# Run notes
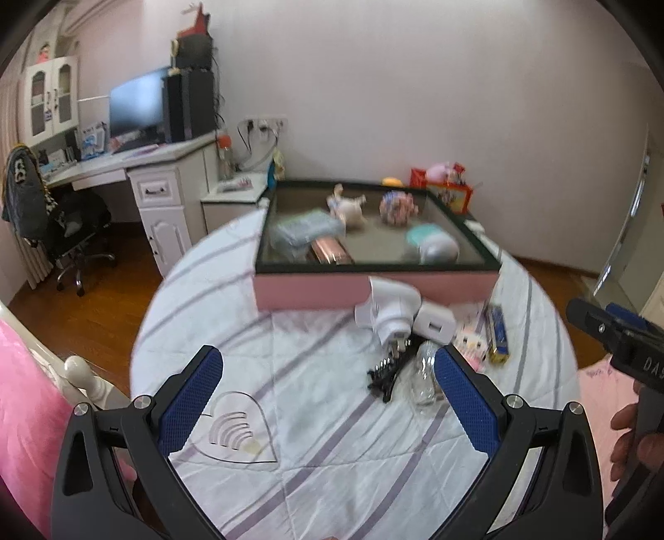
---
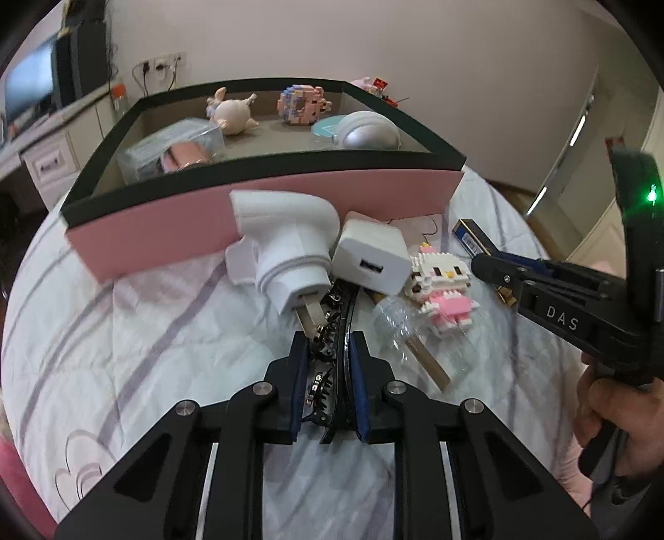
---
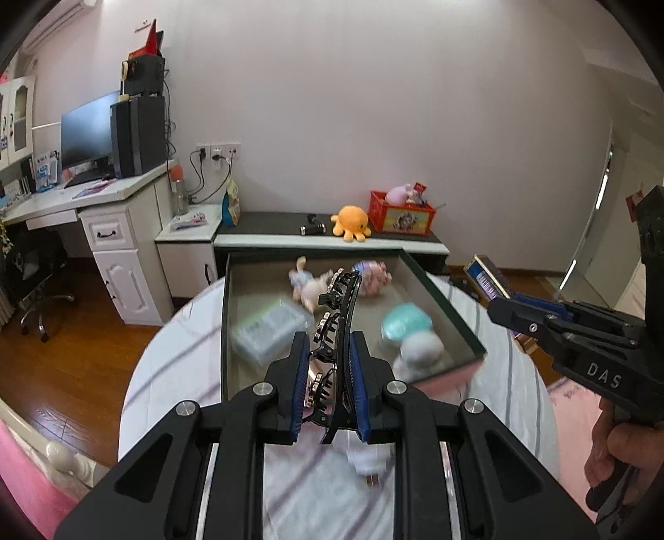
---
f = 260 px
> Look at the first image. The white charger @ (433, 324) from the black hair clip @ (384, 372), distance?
approx. 6.4 centimetres
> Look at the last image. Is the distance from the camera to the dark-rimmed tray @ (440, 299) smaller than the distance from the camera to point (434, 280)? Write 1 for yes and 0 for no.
1
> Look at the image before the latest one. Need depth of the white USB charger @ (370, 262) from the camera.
approx. 12.3 centimetres
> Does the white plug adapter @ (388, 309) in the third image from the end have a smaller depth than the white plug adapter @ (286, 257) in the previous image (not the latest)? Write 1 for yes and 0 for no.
0
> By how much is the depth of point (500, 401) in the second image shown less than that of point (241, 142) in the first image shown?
118.0 centimetres
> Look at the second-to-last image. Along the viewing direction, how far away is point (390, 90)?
approx. 117.8 centimetres
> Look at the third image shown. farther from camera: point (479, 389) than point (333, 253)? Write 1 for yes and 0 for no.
0
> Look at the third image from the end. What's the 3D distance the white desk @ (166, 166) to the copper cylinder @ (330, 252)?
approx. 99.7 centimetres
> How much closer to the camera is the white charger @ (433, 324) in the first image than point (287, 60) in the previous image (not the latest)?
71.5 centimetres
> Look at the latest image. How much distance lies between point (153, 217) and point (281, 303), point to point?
approx. 102.8 centimetres
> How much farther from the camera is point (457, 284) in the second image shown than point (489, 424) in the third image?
8.2 centimetres
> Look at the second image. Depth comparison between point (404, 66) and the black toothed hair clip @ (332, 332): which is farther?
point (404, 66)
